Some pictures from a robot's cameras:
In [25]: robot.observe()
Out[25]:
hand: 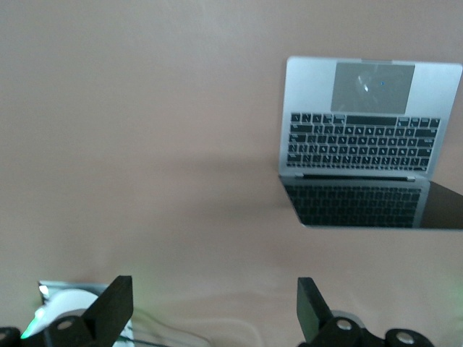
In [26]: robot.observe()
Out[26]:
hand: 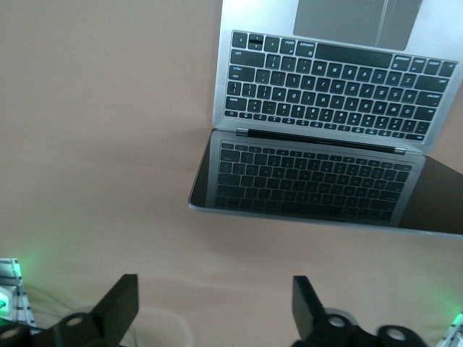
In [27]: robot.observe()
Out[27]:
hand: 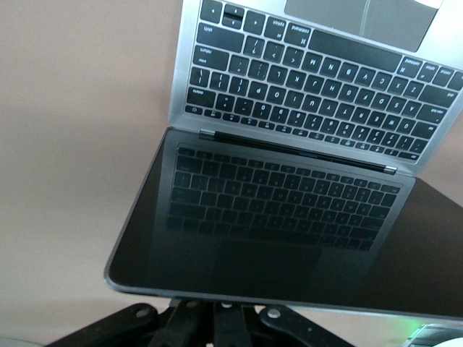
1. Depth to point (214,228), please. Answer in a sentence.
Along the camera's viewing axis, point (214,228) is 16.4 centimeters out.
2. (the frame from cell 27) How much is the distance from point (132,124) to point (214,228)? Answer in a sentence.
Measured in 3D, the distance from point (132,124) to point (214,228) is 17.2 centimeters.
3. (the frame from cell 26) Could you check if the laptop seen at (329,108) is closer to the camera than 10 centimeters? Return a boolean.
False
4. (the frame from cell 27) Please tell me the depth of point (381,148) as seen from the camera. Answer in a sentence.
The depth of point (381,148) is 31.4 centimeters.
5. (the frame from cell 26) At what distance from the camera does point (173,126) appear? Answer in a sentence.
The camera sees point (173,126) at a depth of 37.6 centimeters.
